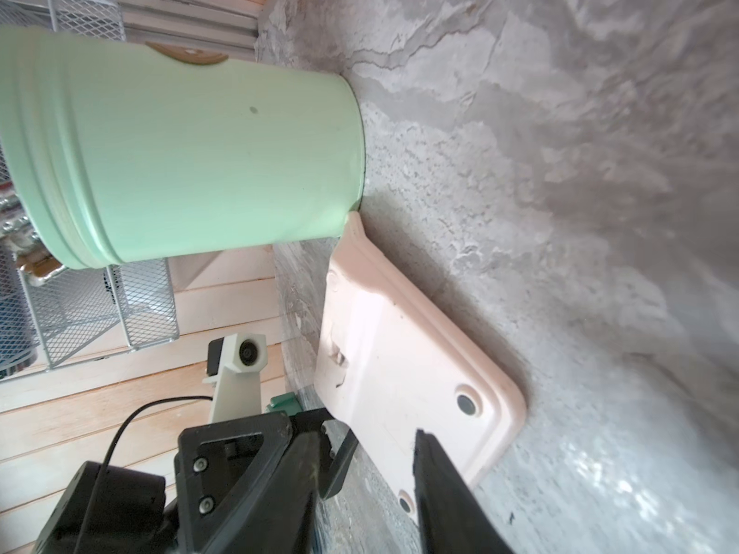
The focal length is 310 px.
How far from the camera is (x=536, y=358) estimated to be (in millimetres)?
108

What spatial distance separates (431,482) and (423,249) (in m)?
0.099

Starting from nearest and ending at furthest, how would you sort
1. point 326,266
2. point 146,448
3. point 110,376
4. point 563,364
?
point 563,364
point 326,266
point 110,376
point 146,448

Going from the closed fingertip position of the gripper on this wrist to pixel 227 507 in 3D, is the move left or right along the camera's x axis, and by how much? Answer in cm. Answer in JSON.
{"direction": "left", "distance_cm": 7.7}

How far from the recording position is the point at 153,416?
502 mm

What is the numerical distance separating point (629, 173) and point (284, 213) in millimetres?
157

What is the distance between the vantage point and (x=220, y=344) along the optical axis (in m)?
0.254

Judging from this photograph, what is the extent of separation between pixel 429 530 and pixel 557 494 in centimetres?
7.0

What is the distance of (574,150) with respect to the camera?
0.087 m

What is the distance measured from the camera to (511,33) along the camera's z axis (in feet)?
0.319

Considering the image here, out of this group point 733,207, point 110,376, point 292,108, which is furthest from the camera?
point 110,376

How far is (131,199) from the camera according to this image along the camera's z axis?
14.3 centimetres

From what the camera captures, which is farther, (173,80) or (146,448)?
(146,448)

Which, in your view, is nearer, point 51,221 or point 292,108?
point 51,221

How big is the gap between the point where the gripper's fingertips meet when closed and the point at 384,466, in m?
0.095

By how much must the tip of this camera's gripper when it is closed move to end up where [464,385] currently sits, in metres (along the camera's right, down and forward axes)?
(0.035, -0.012, 0.020)

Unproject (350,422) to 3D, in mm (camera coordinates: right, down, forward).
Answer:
(-12, 83, 191)

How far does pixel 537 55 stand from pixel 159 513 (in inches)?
12.65

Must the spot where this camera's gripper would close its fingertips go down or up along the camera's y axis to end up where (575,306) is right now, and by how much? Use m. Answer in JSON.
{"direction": "up", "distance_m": 0.041}

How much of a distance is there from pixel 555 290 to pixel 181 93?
0.180 m

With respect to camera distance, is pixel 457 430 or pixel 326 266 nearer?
pixel 457 430

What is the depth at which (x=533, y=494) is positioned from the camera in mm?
118

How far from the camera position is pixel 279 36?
28.1 centimetres

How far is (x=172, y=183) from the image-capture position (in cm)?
14.8

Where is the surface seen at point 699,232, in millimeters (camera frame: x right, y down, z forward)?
(73, -9, 68)

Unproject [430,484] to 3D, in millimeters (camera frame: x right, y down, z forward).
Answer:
(14, 44, 72)

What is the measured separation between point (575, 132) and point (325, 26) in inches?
7.31
